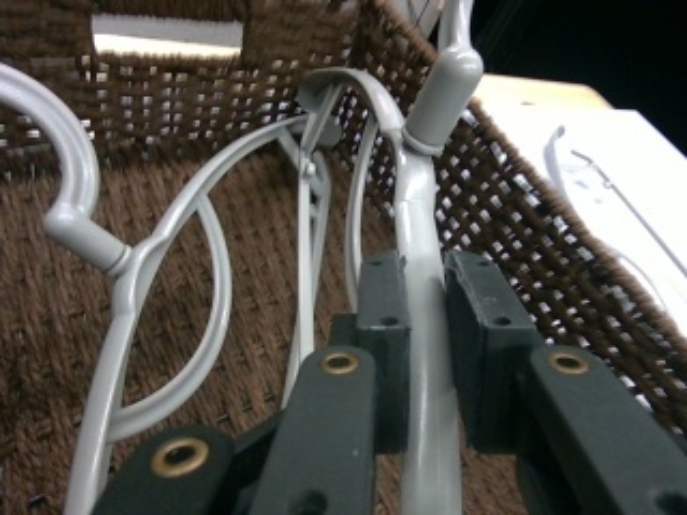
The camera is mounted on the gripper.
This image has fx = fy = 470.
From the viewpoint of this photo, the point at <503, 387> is 8cm away.
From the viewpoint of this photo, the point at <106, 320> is 24cm away.
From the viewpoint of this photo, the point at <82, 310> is 24cm away.
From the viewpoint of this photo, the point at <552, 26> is 141cm away.
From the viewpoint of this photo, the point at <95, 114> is 28cm away.
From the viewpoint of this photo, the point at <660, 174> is 63cm away.
